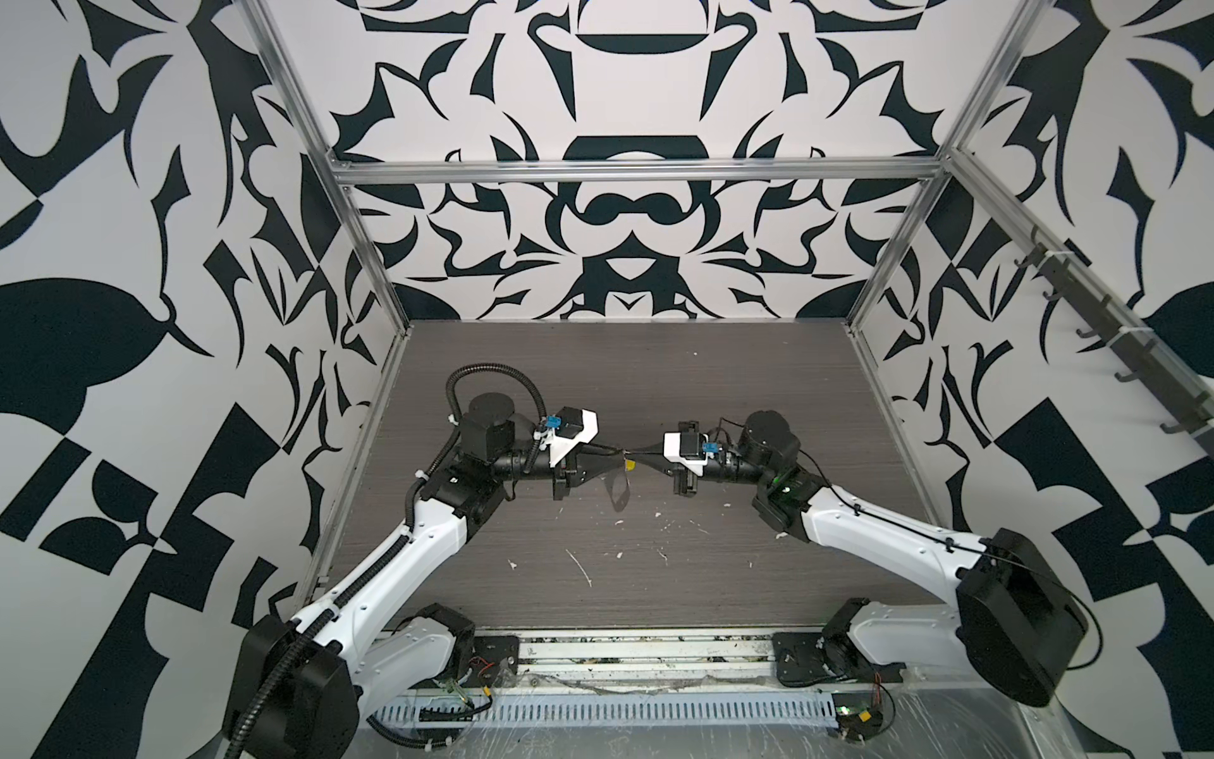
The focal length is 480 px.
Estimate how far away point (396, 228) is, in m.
1.06
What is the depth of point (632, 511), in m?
0.92
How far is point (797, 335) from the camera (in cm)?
125.6
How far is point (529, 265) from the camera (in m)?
1.14
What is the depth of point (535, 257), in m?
1.12
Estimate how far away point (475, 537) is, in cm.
58.8
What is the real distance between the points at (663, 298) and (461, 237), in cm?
50.7
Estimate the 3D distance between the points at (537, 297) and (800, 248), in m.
0.64
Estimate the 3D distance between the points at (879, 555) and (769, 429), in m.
0.18
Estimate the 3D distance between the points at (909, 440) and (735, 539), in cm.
50.9
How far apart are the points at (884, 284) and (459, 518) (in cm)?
110.2
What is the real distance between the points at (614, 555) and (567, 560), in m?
0.09
